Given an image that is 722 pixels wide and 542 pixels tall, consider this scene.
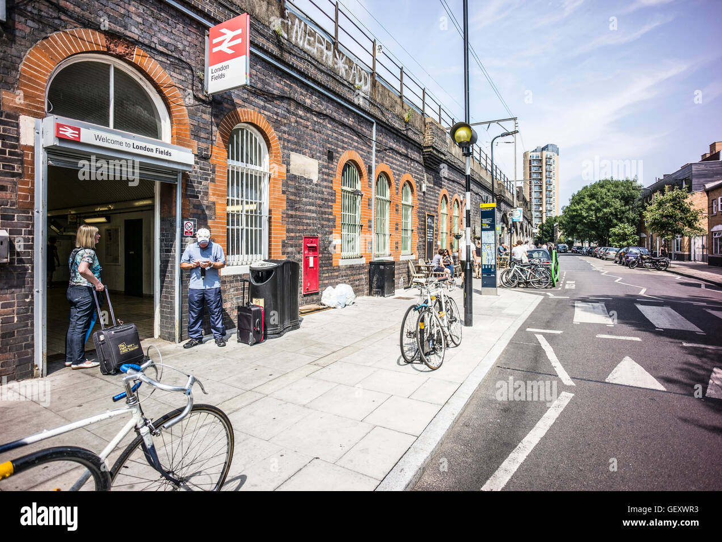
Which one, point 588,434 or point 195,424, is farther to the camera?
point 588,434

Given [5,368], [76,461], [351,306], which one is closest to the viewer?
[76,461]

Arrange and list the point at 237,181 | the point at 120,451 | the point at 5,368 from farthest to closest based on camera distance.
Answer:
the point at 237,181 → the point at 5,368 → the point at 120,451

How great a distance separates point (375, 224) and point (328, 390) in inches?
372

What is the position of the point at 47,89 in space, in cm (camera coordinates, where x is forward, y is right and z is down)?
(513, -415, -240)

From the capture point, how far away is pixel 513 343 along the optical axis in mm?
7405

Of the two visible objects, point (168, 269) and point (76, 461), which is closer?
point (76, 461)

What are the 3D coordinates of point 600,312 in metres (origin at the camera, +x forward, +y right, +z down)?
(10.32, 6.35, 1.09)

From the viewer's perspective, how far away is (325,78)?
1041cm

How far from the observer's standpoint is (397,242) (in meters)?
15.0

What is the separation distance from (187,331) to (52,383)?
222 cm

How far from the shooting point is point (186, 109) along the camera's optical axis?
22.3 ft

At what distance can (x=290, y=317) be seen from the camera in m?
7.74

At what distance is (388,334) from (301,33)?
7.52 meters

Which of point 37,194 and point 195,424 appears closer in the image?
point 195,424

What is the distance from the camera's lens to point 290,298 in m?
7.65

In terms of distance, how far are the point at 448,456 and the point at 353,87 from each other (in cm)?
1099

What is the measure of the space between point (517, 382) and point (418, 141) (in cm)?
1316

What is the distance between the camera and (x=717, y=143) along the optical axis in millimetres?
48605

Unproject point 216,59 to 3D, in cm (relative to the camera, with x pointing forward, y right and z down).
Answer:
(696, -258, -378)

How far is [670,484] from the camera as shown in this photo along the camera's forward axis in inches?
116

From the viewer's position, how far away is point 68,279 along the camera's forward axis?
1636cm

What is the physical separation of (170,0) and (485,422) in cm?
793
